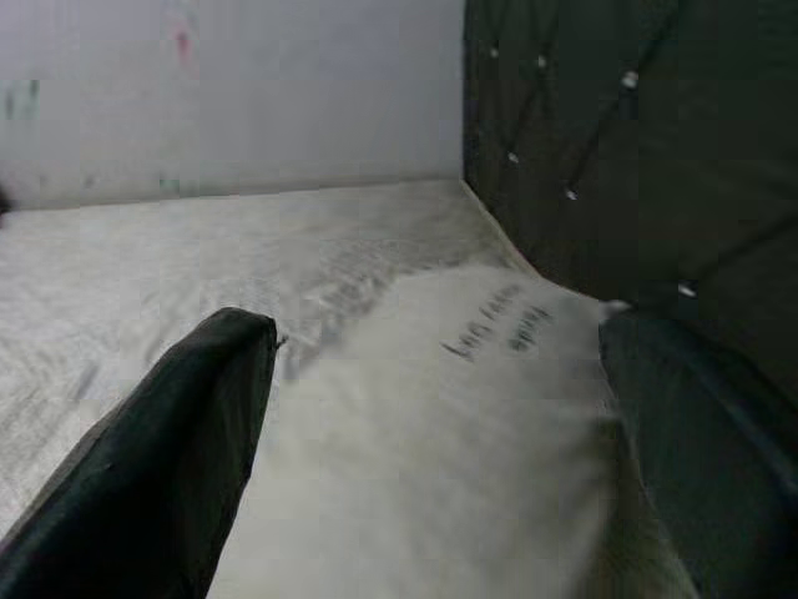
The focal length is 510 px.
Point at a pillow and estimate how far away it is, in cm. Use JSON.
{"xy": [437, 461], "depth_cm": 35.2}
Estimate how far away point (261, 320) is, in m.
0.099
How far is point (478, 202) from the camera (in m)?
1.207
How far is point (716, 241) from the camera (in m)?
0.457
